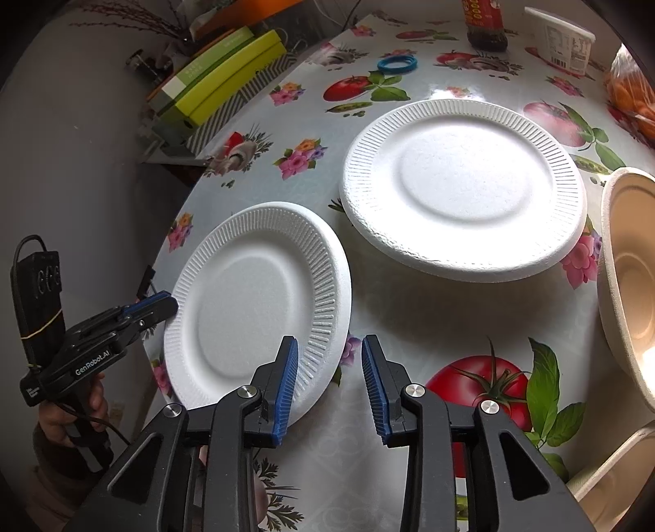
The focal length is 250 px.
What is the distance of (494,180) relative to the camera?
132 mm

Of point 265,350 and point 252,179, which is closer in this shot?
point 265,350

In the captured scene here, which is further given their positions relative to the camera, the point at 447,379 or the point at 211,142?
the point at 211,142

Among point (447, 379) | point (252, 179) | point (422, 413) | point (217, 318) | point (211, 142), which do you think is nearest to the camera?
point (422, 413)

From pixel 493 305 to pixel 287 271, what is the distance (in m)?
0.132

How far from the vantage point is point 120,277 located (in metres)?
0.825

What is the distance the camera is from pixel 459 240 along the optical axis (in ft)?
0.400

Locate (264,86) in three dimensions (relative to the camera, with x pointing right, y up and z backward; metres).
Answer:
(-0.130, 0.397, -0.398)

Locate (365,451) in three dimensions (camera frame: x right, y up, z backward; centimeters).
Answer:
(2.1, -9.5, -11.3)

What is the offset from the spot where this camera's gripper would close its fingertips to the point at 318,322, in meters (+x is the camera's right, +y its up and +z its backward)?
(-0.006, 0.012, -0.010)

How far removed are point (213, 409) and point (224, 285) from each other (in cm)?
13.9

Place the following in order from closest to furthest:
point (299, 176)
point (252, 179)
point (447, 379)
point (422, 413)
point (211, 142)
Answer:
point (422, 413) < point (447, 379) < point (299, 176) < point (252, 179) < point (211, 142)

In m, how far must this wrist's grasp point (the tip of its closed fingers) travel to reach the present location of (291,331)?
0.033

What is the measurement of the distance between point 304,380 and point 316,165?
0.179 metres

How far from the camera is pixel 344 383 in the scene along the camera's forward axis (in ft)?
0.439

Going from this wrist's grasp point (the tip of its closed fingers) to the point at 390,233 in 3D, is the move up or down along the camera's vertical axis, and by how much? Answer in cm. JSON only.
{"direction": "up", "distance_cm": 6.1}

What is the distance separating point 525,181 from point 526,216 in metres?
0.036

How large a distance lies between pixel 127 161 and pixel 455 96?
1083mm

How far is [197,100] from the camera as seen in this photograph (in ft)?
1.042

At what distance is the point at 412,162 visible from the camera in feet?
0.530

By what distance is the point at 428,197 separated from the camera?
146mm

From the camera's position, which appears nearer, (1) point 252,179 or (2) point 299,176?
(2) point 299,176

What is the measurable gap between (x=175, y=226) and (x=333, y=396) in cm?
29.5

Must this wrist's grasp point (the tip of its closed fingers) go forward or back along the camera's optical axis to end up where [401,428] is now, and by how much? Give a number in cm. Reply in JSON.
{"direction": "back", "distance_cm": 6.7}

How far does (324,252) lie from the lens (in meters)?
0.151

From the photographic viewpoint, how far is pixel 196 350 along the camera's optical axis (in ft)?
0.601

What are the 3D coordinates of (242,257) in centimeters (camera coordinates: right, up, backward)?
(-7.0, 1.7, -19.8)
